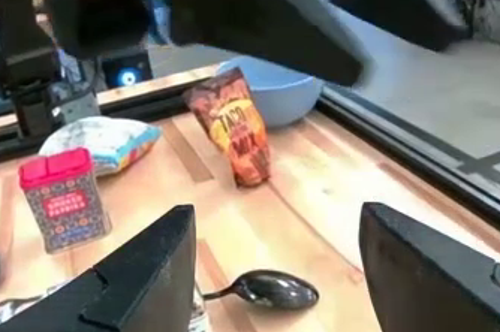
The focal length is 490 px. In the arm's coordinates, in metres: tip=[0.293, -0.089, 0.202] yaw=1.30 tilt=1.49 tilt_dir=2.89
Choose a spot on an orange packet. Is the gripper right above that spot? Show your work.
Orange packet: pixel (237, 129)
Going straight down, the gripper lands: below the image
Offset right in the image: about -0.039 m
Offset up in the image: about 0.383 m
Image right, in the arm's axes = (cos(yaw), sin(yaw)) = (cos(1.30), sin(1.30)) = (0.267, 0.964)
Image up, in the arm's axes = (-sin(yaw), cos(yaw)) = (-0.964, 0.267)
Move = offset right * image right + offset up * image up = -0.039 * (0.267, 0.964) + 0.383 * (-0.964, 0.267) = (-0.380, 0.065) m
Goal = tip + move = (0.293, -0.089) + (-0.380, 0.065) = (-0.087, -0.024) m
Length of the move = sqrt((-0.380)^2 + 0.065^2) = 0.386 m
Lined up (within 0.02 m)? 0.386 >= 0.02, so no
